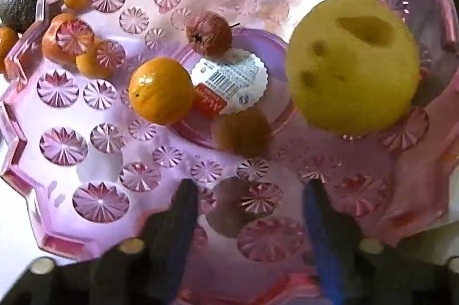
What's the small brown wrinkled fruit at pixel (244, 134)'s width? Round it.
Roughly 4cm.
